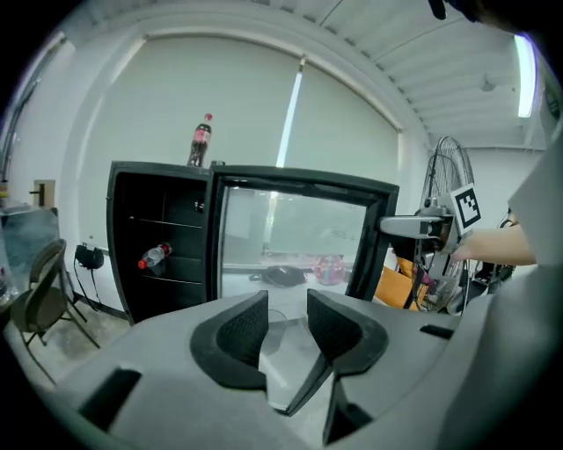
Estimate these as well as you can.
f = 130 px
<question>What's the depth of the spot at (198,280) in this frame (cm)?</question>
<answer>62.5 centimetres</answer>
<question>What's the extra depth of the spot at (409,212) beyond the spot at (265,129) (cm)?</question>
<answer>53.7 centimetres</answer>
<question>Compute the norm of the vector from the spot at (360,185) to the spot at (409,212). [cm]</question>
<answer>200.0 centimetres</answer>
